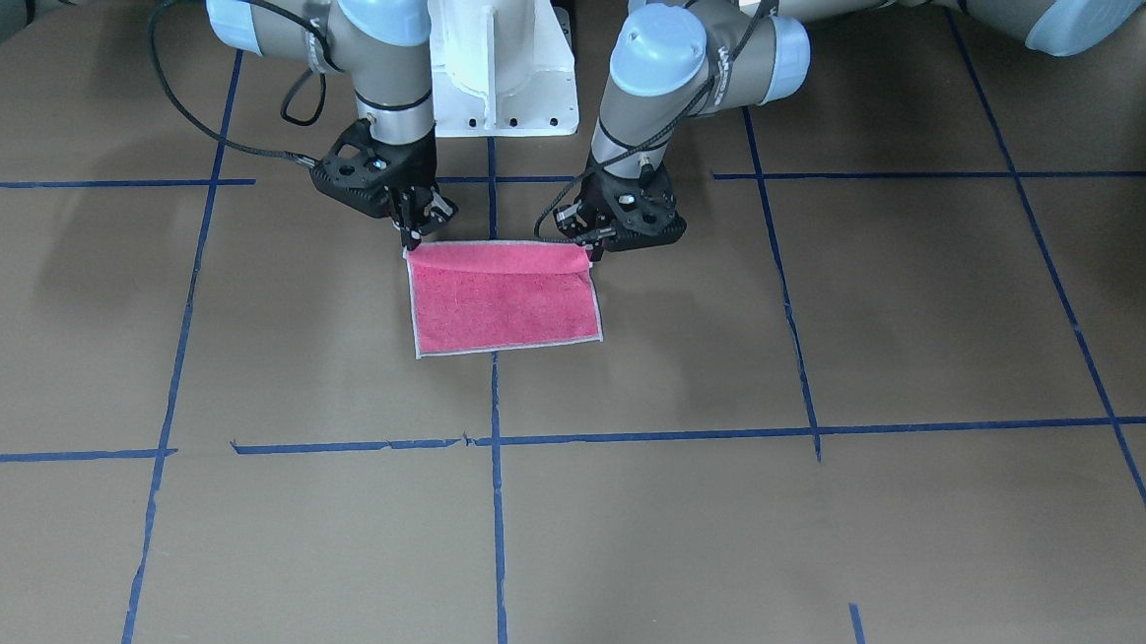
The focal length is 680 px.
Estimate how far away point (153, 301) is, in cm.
88.9
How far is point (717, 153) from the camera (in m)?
1.030
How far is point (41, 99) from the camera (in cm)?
101.9
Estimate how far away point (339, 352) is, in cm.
87.6
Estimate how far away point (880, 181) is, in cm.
102.0
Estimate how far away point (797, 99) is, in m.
1.084
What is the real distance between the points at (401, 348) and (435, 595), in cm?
31.2
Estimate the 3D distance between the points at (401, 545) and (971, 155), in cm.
102.4
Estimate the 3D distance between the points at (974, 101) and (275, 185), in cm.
110.2
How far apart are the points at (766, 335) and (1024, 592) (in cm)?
41.4
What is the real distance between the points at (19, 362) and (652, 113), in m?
0.819
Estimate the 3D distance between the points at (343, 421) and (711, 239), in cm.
56.1
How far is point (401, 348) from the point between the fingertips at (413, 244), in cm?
13.4
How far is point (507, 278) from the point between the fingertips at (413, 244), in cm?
13.8
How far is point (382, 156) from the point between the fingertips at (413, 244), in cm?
18.4
